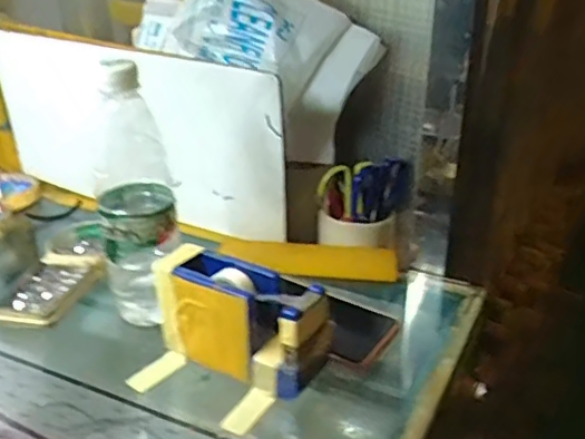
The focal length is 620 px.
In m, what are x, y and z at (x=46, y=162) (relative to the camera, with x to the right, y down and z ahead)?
(-0.342, -0.080, 0.862)

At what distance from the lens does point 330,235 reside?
0.680 m

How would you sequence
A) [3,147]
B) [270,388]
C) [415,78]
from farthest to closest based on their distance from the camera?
[3,147], [415,78], [270,388]

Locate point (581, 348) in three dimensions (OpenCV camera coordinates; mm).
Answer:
(601, 268, 1295)

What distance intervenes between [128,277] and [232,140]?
0.188 m

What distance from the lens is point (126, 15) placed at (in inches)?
34.71

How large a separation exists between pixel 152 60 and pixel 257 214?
0.198 metres

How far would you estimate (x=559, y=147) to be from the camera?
88.9cm

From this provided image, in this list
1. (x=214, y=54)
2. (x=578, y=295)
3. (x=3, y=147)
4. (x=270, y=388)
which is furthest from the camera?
(x=578, y=295)

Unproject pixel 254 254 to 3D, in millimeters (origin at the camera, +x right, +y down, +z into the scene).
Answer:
(-42, 39, 694)

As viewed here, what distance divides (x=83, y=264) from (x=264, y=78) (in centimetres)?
26.1

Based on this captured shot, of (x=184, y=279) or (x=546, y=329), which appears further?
(x=546, y=329)

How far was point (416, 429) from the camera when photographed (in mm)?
440

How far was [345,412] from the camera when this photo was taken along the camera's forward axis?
0.708 metres

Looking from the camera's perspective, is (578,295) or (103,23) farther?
(578,295)

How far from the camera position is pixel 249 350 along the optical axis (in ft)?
1.528

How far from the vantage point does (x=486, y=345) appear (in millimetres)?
1127

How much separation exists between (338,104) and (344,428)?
0.363 meters

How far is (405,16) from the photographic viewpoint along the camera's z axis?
2.055ft

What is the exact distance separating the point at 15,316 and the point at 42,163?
0.365 m

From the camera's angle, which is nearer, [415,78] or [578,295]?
[415,78]

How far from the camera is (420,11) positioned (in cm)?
60.4

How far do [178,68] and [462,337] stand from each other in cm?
38.4
